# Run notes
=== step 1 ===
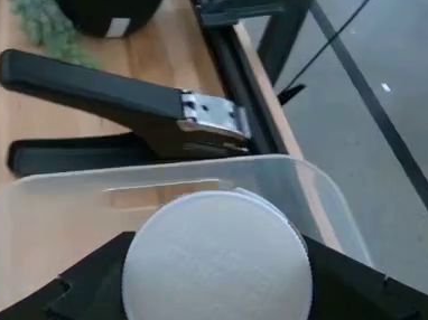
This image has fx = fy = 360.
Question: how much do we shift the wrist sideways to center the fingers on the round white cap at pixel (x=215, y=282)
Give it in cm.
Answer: left by 0.3

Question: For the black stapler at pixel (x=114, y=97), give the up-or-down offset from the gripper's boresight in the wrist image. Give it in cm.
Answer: up by 3.3

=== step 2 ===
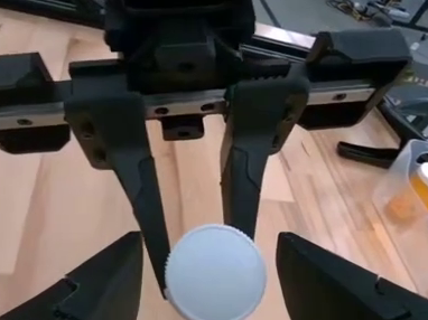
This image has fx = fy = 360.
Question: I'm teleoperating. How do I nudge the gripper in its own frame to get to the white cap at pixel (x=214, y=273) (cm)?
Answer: left by 0.2 / down by 0.0 / back by 1.4

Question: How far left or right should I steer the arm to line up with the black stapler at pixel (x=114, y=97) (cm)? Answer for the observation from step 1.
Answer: left by 4.3

